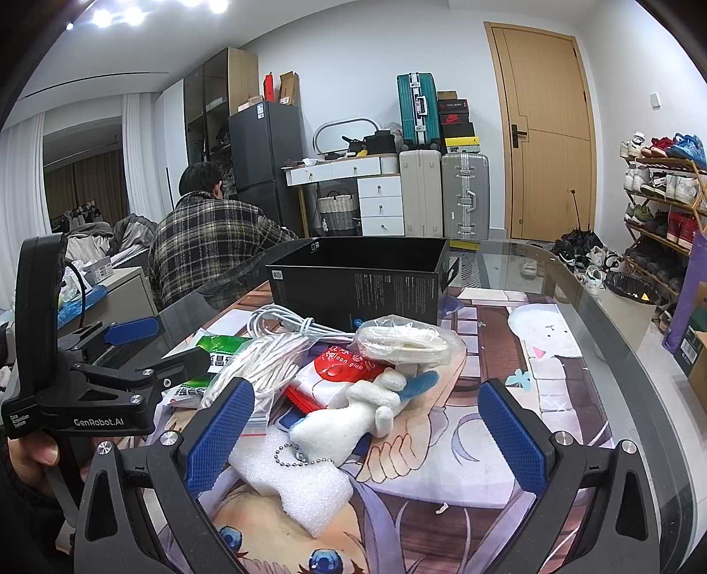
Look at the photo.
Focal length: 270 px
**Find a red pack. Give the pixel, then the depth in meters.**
340,367, 0.198 m

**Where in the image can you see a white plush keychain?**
354,415

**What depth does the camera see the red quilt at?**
No red quilt visible.

